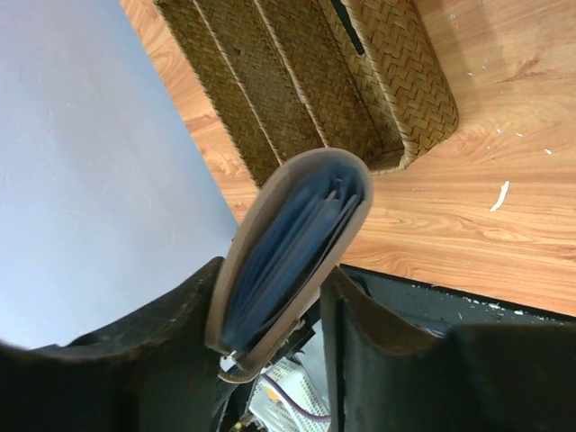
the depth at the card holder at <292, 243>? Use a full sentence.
The card holder at <292, 243> has a depth from the camera of 11.6 centimetres.
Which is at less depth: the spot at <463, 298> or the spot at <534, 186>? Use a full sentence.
Comparing the spot at <463, 298> and the spot at <534, 186>, the smaller distance from the camera belongs to the spot at <534, 186>.
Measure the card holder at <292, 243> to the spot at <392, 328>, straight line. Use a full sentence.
The actual distance between the card holder at <292, 243> and the spot at <392, 328> is close to 4.6 centimetres.
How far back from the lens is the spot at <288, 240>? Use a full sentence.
The distance between the camera and the spot at <288, 240> comes out to 11.5 centimetres.
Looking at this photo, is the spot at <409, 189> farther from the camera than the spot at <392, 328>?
Yes
